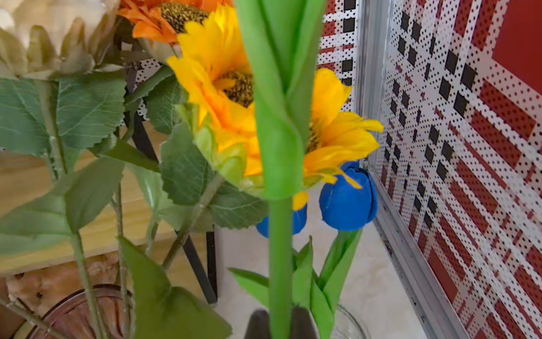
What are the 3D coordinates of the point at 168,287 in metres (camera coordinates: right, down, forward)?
(-0.041, 0.044, 0.142)

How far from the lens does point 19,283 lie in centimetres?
43.3

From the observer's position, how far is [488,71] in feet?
1.07

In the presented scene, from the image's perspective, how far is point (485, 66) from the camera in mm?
327

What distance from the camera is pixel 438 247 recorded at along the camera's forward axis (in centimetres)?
51.1

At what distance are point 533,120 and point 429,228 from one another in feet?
0.89

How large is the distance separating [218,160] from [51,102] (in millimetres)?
115

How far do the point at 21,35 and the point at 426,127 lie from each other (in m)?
0.46

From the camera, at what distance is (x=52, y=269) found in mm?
435

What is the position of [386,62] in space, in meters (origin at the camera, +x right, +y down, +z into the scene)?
(0.185, -0.161, 0.534)

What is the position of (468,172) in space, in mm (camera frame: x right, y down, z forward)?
(231, 2, 396)

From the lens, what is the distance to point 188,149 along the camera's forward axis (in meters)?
0.16

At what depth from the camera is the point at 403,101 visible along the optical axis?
1.671 feet

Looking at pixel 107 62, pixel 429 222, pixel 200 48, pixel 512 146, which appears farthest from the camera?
pixel 429 222

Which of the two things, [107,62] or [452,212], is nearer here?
[107,62]

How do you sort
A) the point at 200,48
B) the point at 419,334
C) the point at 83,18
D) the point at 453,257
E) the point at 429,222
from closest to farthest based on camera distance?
the point at 200,48 < the point at 83,18 < the point at 419,334 < the point at 453,257 < the point at 429,222

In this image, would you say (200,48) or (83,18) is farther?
(83,18)

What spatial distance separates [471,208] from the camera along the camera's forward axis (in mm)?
408

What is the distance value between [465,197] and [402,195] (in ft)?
0.60

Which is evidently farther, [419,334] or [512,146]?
[419,334]

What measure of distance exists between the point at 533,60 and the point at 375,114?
0.34 metres

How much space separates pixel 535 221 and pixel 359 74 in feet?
1.10

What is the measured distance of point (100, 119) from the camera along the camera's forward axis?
18.8 cm
